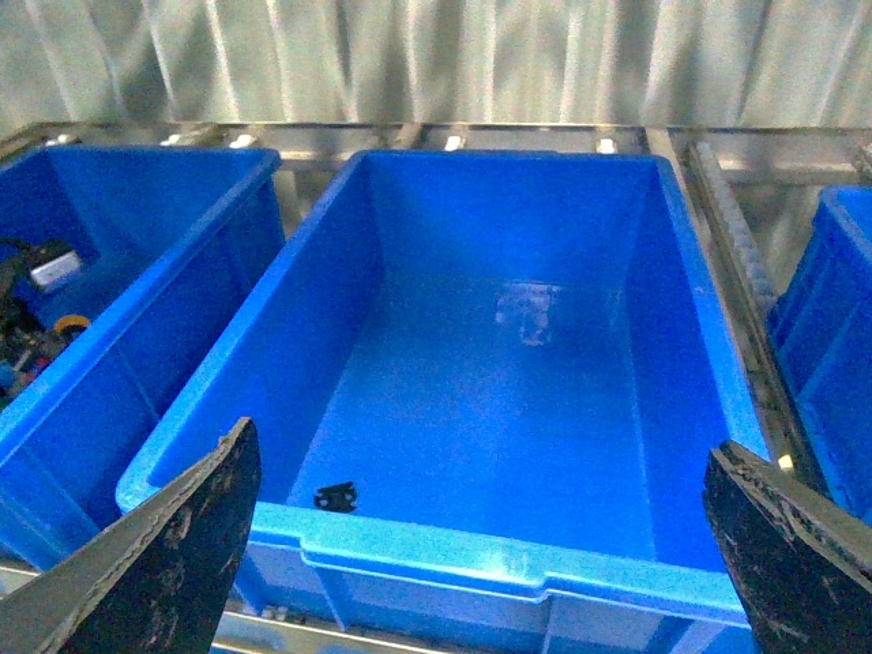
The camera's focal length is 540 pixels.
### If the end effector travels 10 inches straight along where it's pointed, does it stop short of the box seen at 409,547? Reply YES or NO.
NO.

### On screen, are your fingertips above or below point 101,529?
Above.

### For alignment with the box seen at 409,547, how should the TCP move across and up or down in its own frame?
Left: 0.8 inches / down: 6.0 inches.

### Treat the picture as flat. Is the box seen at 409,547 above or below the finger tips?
Below.

